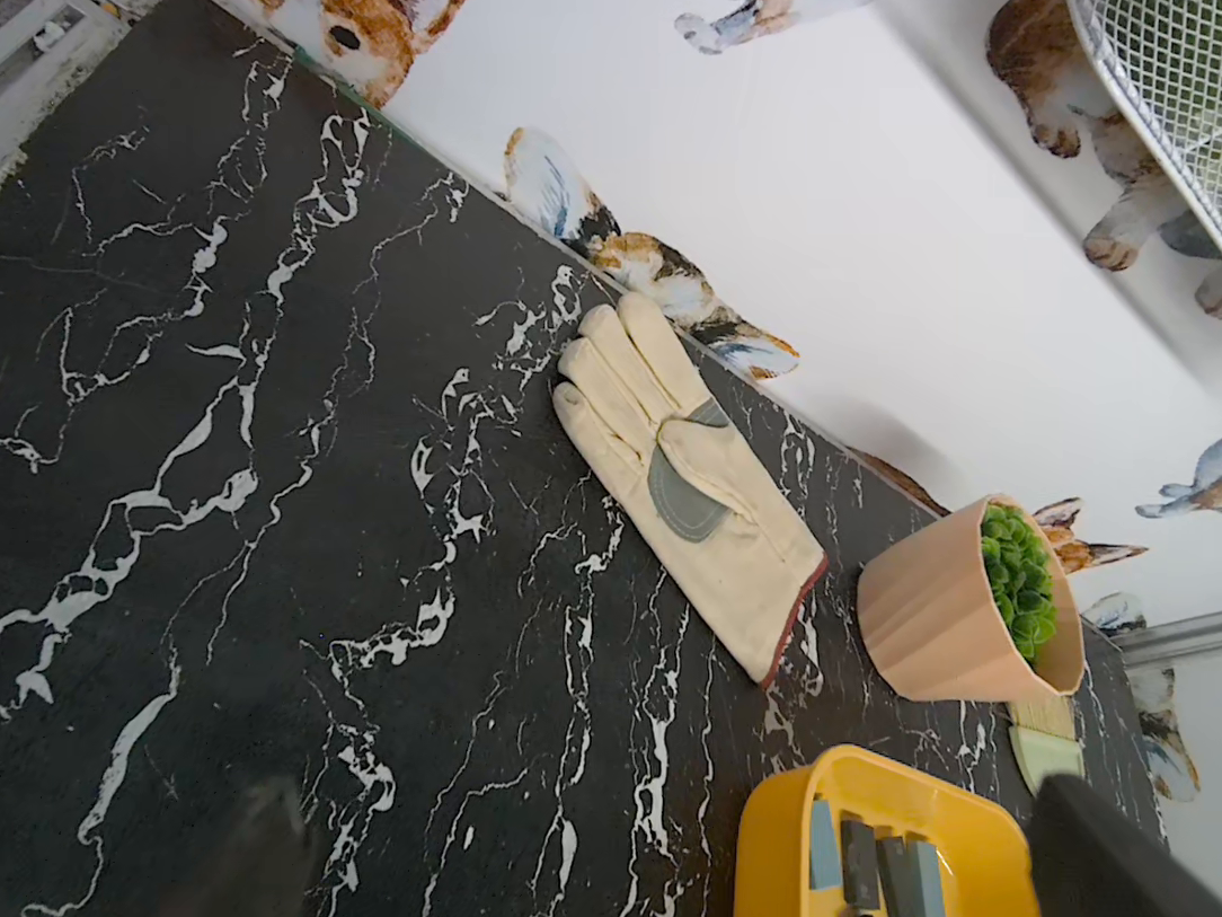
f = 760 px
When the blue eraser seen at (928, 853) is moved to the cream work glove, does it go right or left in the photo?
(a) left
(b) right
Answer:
a
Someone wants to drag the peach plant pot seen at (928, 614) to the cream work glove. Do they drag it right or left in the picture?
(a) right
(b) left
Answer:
b
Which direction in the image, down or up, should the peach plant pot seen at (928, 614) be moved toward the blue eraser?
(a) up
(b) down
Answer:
b
